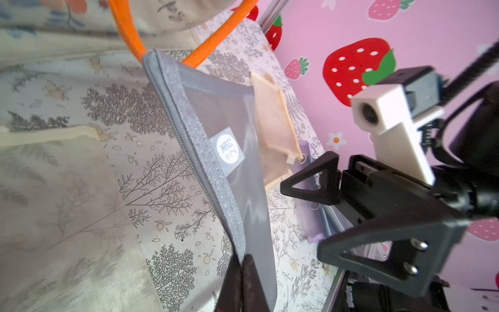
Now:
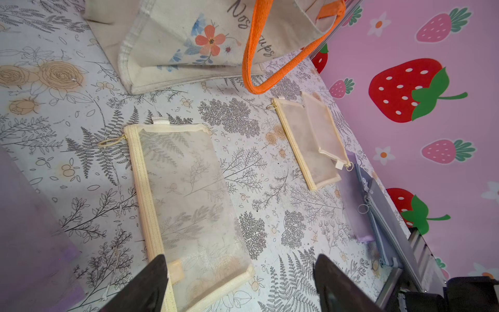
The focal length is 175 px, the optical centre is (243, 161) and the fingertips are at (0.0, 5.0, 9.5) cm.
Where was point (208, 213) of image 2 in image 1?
[94, 267]
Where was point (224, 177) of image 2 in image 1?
[128, 202]
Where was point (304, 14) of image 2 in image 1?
out of view
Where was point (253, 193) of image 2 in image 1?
[177, 216]
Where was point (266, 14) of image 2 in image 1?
out of view
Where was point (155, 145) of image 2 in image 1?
out of view
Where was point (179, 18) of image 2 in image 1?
out of view
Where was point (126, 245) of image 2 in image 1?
out of view
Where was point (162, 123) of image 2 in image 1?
out of view
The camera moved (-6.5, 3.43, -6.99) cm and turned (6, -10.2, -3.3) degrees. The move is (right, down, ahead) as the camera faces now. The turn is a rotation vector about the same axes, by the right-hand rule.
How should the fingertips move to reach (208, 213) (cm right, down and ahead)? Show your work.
Match in image 1: (94, 267)
Lens distortion: small
With the camera's turn undone = (94, 267) rotated by (-6, 10.2, 3.3) degrees = (128, 270)
Disparity in x = 128 − 208 = -80 px
Pixels from centre = 128 − 243 = -115 px
Depth = (focal length × move right − pixels from centre × move ahead) / disparity = (175 × (-6.5) − (-115) × (-6.99)) / (-80) = (-1137.5 − 803.85) / (-80) = -1941.35 / (-80) = 24.3 cm
Right of the camera ≈ -4.9 cm
Down from the camera ≈ 6.7 cm
From the fingertips = (right, down, depth) − fingertips = (-4.9, 6.7, 24.3) − (0.0, 5.0, 9.5) = (-4.9, 1.7, 14.8) cm
If I closed now, would that point be between the fingertips? no
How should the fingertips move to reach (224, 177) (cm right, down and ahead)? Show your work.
Match in image 1: (128, 202)
Lens distortion: small
With the camera's turn undone = (128, 202) rotated by (-6, 10.2, 3.3) degrees = (164, 212)
Disparity in x = 164 − 224 = -60 px
Pixels from centre = 164 − 243 = -79 px
Depth = (focal length × move right − pixels from centre × move ahead) / disparity = (175 × (-6.5) − (-79) × (-6.99)) / (-60) = (-1137.5 − 552.21) / (-60) = -1689.71 / (-60) = 28.2 cm
Right of the camera ≈ -3.1 cm
Down from the camera ≈ 2.3 cm
From the fingertips = (right, down, depth) − fingertips = (-3.1, 2.3, 28.2) − (0.0, 5.0, 9.5) = (-3.1, -2.7, 18.7) cm
If I closed now, would that point be between the fingertips? no
